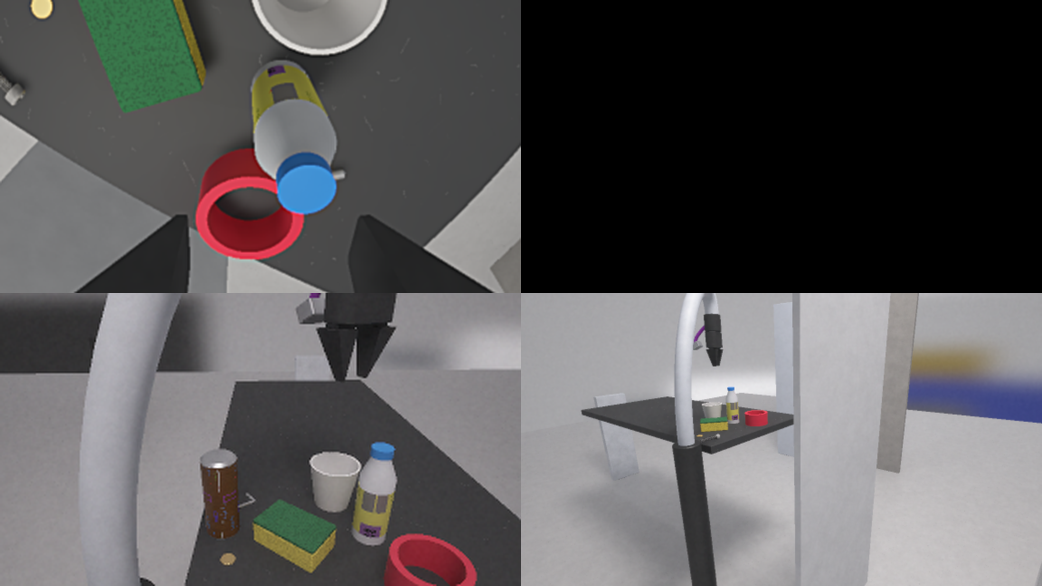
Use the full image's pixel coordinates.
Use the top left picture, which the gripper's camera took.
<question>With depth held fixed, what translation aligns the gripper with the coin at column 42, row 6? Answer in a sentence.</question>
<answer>To center the coin at column 42, row 6 on the tool axis, the gripper moves 178 mm to the left and 32 mm up.</answer>
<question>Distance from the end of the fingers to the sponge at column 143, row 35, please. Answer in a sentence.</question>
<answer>Measured at the fingertips, my distance to the sponge at column 143, row 35 is 217 mm.</answer>
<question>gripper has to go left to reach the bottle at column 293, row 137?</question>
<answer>no</answer>
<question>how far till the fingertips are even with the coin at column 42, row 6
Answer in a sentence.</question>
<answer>To be level with the coin at column 42, row 6, the gripper must still advance 242 mm.</answer>
